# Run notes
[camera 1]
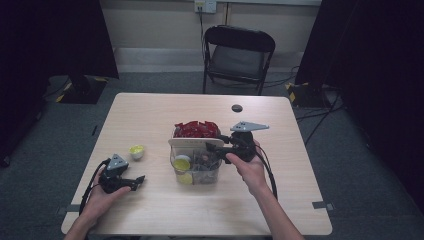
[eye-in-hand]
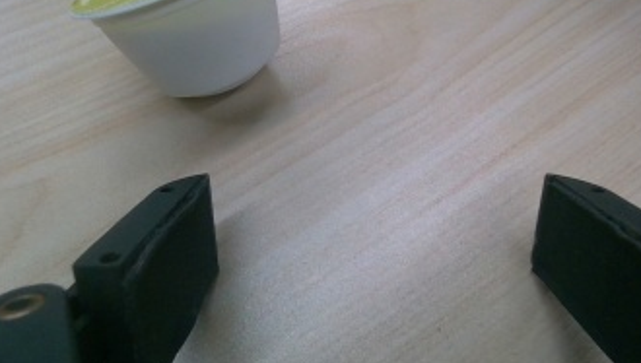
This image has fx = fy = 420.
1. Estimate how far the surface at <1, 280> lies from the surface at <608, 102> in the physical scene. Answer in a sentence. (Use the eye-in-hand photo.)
The estimated distance from the surface at <1, 280> to the surface at <608, 102> is 0.179 m.
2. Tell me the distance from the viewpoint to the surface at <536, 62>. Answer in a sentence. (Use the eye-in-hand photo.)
The camera is separated from the surface at <536, 62> by 0.136 m.
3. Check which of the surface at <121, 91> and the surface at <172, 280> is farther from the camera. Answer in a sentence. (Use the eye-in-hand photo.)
Of the surface at <121, 91> and the surface at <172, 280>, the more distant from the viewpoint is the surface at <121, 91>.
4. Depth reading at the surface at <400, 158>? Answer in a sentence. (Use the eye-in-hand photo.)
The surface at <400, 158> has a depth from the camera of 0.121 m.
